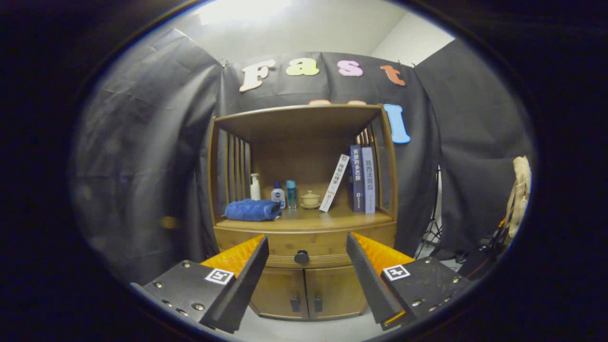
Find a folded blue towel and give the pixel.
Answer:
[252,209]

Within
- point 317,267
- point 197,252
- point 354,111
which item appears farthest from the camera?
point 197,252

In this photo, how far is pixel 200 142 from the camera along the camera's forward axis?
2.468 ft

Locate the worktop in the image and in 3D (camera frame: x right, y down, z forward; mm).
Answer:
(332, 219), at (78, 148, 456)

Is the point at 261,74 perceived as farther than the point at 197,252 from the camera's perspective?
Yes

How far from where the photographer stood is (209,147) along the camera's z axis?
1.321 ft

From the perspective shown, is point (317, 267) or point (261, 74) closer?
point (317, 267)

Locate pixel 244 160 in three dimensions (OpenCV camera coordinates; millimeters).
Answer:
(-287, -90, 675)

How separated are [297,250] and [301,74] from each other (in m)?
1.169

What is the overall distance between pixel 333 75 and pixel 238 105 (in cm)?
69.5

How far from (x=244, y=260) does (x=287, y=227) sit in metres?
0.324

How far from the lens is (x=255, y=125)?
0.505 meters

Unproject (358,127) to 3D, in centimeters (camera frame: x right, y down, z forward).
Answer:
(21.0, -23.2, 57.8)

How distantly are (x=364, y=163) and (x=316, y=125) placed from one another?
236 millimetres

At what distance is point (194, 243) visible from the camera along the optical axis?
0.631 m

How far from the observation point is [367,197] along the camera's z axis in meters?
0.487

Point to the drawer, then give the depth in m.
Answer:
[327,244], 0.361 m

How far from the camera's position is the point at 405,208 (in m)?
0.778

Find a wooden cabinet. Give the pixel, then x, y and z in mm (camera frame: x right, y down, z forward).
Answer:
(304, 285), at (-9, 371, 359)

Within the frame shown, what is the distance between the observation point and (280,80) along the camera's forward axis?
867 mm

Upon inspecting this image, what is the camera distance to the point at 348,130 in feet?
2.040

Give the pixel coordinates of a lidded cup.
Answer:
(310, 198)
